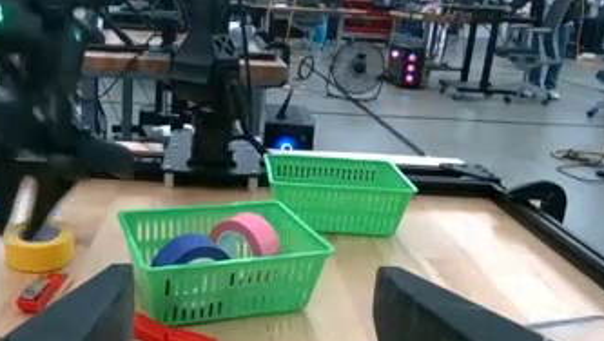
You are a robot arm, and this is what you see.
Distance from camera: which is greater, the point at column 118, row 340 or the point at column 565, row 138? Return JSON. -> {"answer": "point at column 565, row 138"}
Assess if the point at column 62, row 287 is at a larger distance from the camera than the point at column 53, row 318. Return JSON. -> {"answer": true}
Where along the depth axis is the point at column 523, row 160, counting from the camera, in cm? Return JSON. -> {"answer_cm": 357.5}
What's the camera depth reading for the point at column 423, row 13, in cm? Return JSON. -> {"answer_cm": 477.0}
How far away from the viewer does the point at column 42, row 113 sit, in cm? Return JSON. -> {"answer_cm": 45.8}
